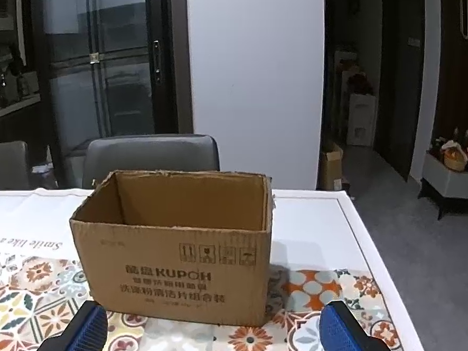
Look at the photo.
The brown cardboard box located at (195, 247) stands 6 inches high.
